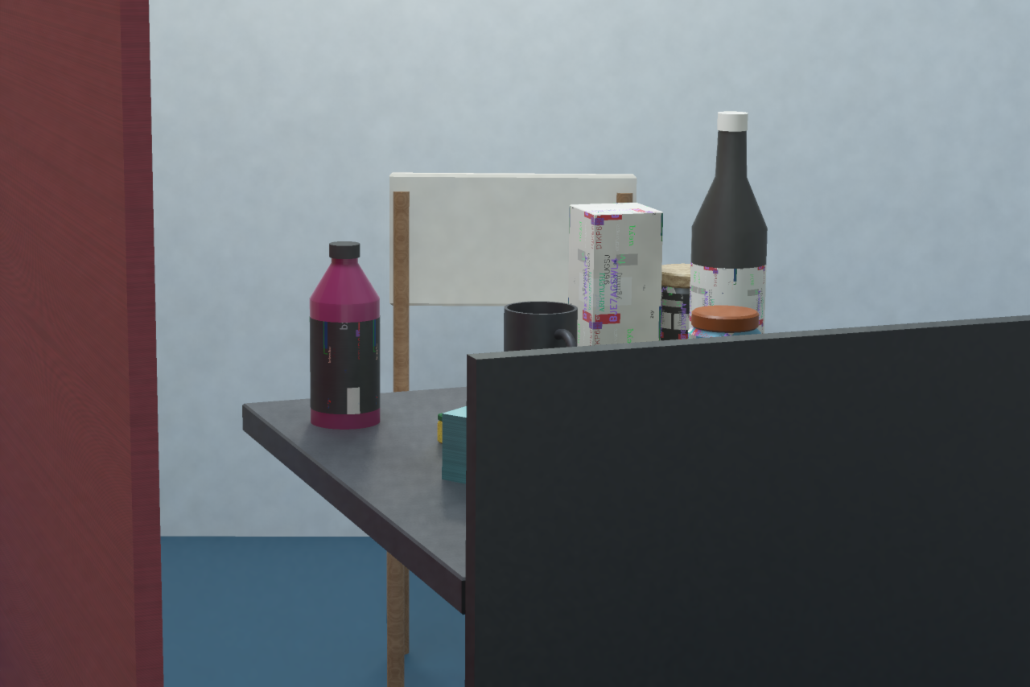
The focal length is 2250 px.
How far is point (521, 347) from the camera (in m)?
2.220
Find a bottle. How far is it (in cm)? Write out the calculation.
Pixel: (344, 344)
Opposite edges: (344, 241), (344, 429)
Apparent size = 429 - 241 = 188 px
Actual size ≈ 18.2 cm
Distance from the camera = focal length · actual size / apparent size = 2250 · 18.2 / 188 = 217.8 cm
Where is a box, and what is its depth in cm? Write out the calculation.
Pixel: (615, 272)
Opposite edges: (569, 274), (661, 275)
Apparent size = √((661 - 569)² + (275 - 274)²) = 92 px
Actual size ≈ 9.7 cm
Distance from the camera = focal length · actual size / apparent size = 2250 · 9.7 / 92 = 237.2 cm
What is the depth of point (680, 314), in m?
2.350
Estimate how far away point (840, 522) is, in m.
1.770
